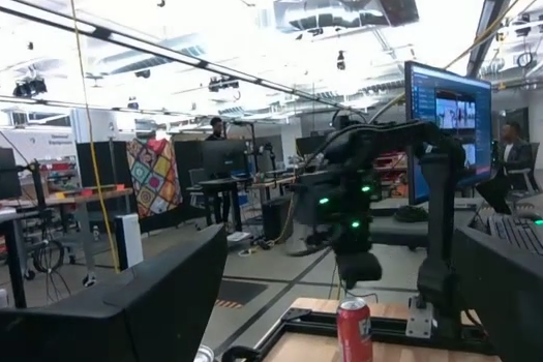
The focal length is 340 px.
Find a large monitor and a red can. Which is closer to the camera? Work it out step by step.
Large monitor: pixel (448, 97), depth ≈ 113.1 cm
Red can: pixel (354, 324), depth ≈ 62.3 cm
Compare the depths: 62.3 < 113.1
Answer: red can
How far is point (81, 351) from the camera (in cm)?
4.7
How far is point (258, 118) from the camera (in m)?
5.713
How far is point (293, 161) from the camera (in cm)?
573.9
